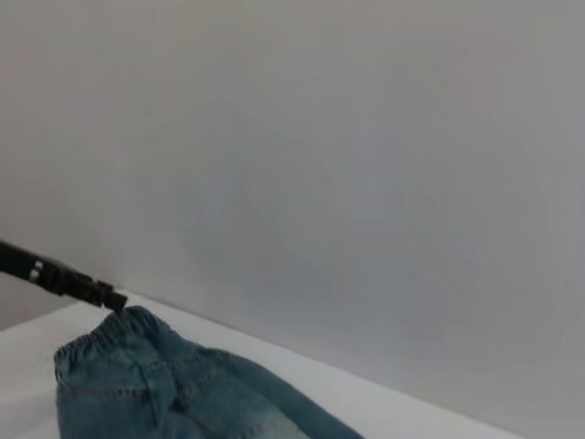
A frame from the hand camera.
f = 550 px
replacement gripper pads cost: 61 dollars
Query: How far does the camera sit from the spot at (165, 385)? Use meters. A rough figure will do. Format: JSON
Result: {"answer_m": 0.55}
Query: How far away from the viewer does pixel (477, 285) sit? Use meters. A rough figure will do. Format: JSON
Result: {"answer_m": 0.47}
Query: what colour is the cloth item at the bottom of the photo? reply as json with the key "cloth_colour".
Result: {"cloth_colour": "blue"}
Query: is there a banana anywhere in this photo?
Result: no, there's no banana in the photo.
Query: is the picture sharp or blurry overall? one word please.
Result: blurry
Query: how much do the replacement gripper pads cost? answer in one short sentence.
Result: the replacement gripper pads cost 61 dollars.
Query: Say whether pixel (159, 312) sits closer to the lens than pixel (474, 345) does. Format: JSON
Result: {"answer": false}
